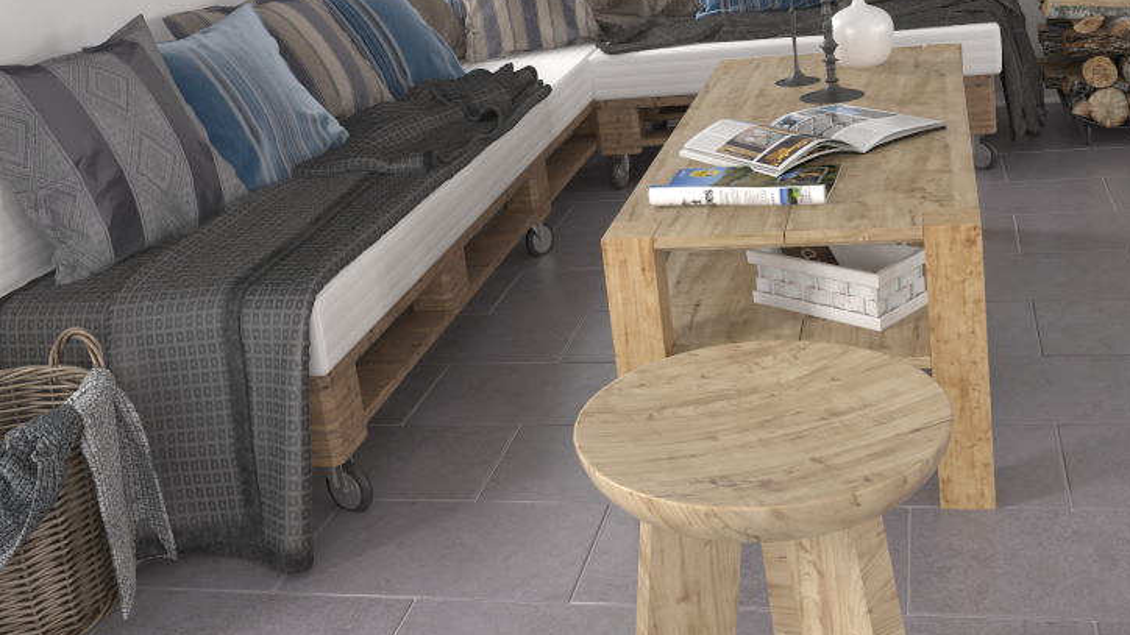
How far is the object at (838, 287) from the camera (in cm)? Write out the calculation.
Endpoints: (753, 292), (926, 284)
True span: about 30.5 cm
Span in pixels = sqrt((926 - 753)^2 + (292 - 284)^2) = 173 px
Focal length: about 1380 px
Distance = focal length * true span / span in pixels = 1380 * 30.5 / 173 = 243.3 cm
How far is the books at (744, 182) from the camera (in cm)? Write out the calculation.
Endpoints: (651, 186), (835, 184)
True span: about 32.4 cm
Span in pixels = sqrt((835 - 651)^2 + (186 - 184)^2) = 184 px
Distance = focal length * true span / span in pixels = 1380 * 32.4 / 184 = 243.0 cm
